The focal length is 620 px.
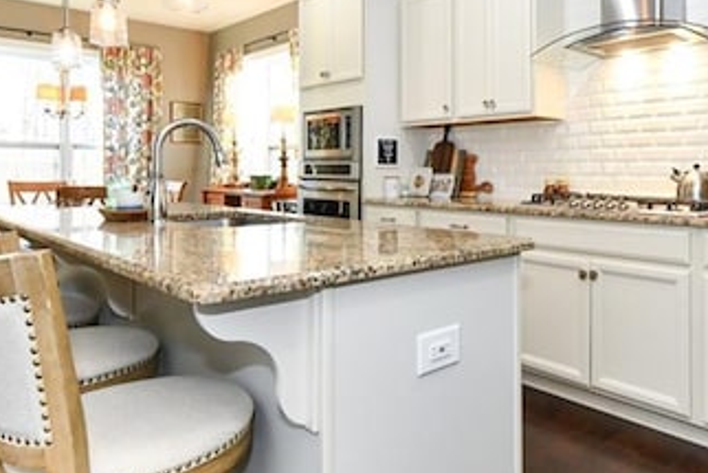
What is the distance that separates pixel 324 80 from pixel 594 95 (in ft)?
6.51

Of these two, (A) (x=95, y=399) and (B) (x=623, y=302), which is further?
(B) (x=623, y=302)

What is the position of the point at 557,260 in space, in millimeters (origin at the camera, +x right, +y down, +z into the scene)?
(986, 115, 2893)

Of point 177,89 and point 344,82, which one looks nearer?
point 344,82

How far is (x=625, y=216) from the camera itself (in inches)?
99.5

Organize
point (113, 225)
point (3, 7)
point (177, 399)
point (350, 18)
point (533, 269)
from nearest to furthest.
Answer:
1. point (177, 399)
2. point (113, 225)
3. point (533, 269)
4. point (350, 18)
5. point (3, 7)

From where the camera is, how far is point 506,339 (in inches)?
65.5

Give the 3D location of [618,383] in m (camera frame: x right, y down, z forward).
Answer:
(1.19, 0.65, 2.70)

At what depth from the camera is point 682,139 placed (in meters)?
2.91

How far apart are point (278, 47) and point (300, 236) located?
4867 mm

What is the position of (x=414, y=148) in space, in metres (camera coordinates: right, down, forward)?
(0.45, -0.64, 4.40)

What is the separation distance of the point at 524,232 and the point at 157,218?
1729 mm

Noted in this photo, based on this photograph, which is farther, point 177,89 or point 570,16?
point 177,89

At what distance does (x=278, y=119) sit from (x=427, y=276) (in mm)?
4178

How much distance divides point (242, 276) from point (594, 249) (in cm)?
201

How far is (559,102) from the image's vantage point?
3446mm

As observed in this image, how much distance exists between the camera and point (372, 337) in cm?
138

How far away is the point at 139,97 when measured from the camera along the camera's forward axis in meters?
6.92

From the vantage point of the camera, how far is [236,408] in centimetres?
144

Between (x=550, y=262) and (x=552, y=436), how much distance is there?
30.6 inches

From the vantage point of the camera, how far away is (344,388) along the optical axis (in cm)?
134

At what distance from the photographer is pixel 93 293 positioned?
277cm

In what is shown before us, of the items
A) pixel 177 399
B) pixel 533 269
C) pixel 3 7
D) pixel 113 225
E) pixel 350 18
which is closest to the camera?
pixel 177 399
